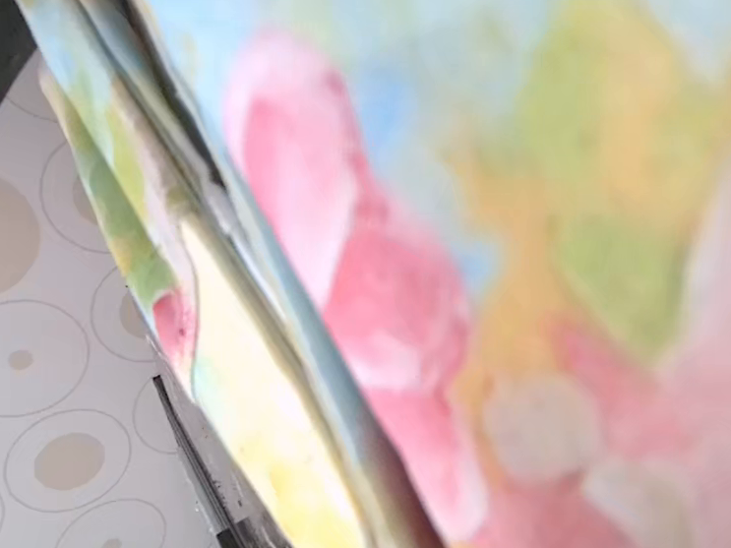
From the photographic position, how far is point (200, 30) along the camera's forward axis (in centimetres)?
6.9

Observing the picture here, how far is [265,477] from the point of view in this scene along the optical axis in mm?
119

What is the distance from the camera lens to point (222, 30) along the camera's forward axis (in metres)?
0.07

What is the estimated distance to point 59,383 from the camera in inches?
26.13

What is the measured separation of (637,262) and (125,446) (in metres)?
0.73

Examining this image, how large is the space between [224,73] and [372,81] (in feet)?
0.07

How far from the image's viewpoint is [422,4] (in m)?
0.05

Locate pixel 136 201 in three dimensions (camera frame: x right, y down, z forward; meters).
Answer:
(-0.038, -0.012, 0.123)

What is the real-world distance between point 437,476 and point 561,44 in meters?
0.04

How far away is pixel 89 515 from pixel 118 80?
0.69 m

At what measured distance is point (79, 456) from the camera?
0.69 m

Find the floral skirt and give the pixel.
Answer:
(561, 114)

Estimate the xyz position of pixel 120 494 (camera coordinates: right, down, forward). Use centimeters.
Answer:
(-24.3, 21.3, 72.7)

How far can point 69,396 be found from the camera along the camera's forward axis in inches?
26.44

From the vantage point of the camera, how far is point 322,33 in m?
0.06
